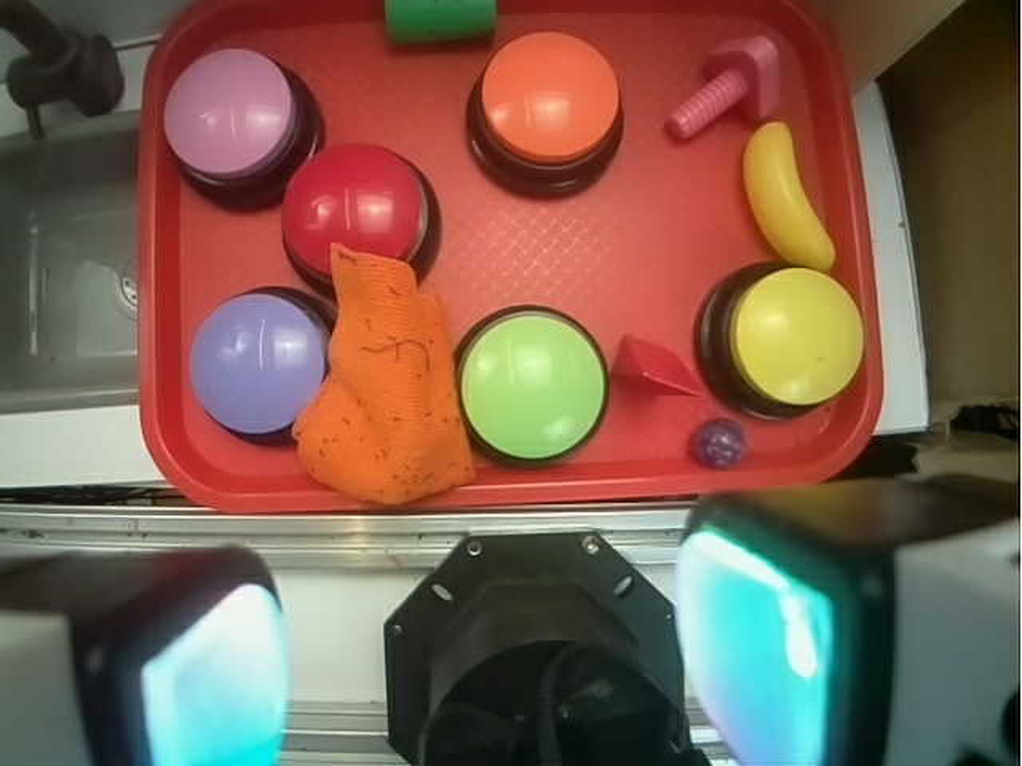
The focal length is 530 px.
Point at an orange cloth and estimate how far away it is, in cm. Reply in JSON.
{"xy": [384, 385], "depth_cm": 23.5}
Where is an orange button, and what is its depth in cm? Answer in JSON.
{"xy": [548, 101], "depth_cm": 26.2}
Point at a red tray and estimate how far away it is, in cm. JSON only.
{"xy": [637, 222], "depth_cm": 29.8}
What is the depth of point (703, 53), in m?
0.304
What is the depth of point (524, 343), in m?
0.259
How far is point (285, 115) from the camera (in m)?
0.261
